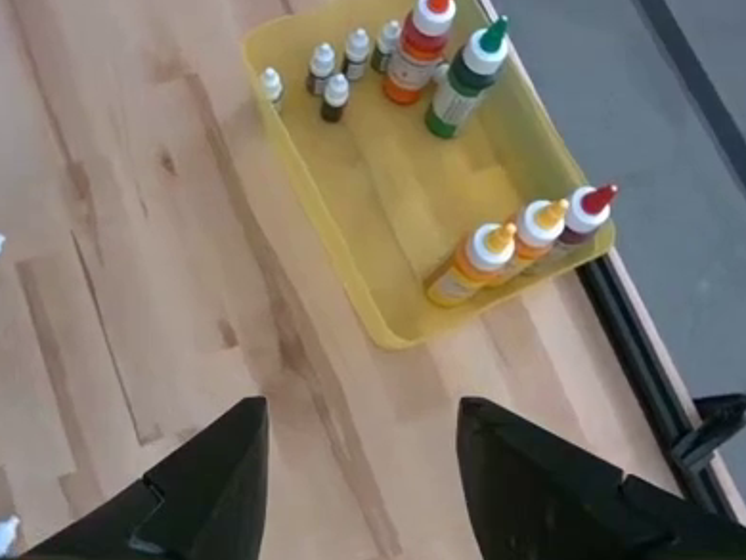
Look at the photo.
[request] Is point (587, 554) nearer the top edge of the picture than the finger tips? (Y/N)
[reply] N
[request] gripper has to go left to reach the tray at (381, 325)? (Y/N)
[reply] N
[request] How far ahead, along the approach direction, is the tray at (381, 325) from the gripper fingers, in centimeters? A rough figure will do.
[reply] 30 centimeters
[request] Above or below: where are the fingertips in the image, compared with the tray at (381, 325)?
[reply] below
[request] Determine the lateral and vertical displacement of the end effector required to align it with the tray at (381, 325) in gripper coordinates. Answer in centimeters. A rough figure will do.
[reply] 3 centimeters to the right, 9 centimeters down
